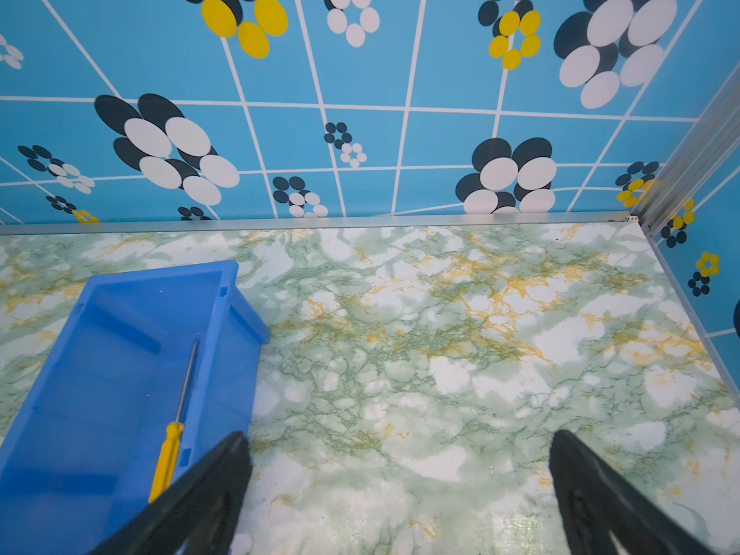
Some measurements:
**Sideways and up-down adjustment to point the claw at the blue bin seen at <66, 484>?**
The gripper is lined up with the blue bin seen at <66, 484> once it moves 277 mm to the left and 188 mm down.

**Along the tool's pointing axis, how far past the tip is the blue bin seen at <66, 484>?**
The approach-axis offset between the TCP and the blue bin seen at <66, 484> is 102 mm.

